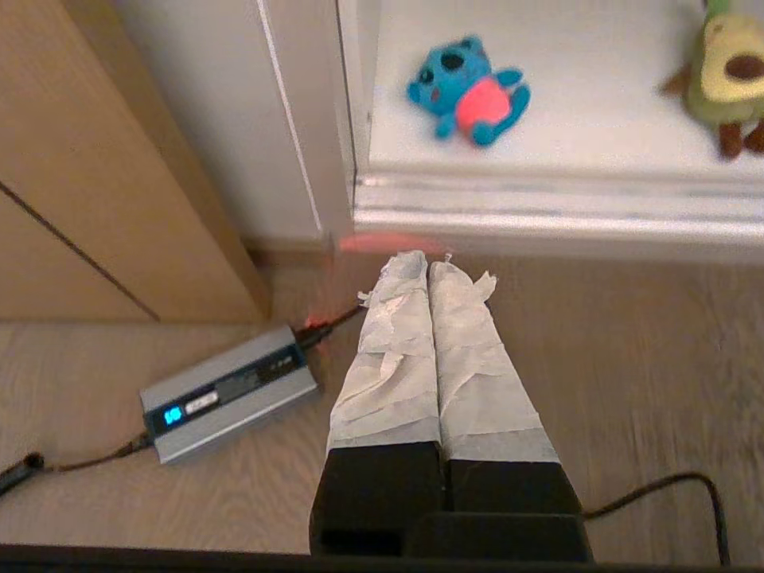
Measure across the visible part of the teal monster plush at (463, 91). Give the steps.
Real span ≈ 16.1 cm
Endpoints: (425, 61), (508, 127)
Span in pixels = sqrt((508 - 425)^2 + (127 - 61)^2) = 106 px
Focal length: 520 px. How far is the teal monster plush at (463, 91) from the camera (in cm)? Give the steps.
Distance from the camera = focal length * real span / span in pixels = 520 * 16.1 / 106 = 79.0 cm
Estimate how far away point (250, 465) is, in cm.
69.8
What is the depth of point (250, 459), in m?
0.702
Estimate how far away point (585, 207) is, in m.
0.758
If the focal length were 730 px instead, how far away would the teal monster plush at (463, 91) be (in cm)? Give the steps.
Distance from the camera = focal length * real span / span in pixels = 730 * 16.1 / 106 = 110.9 cm
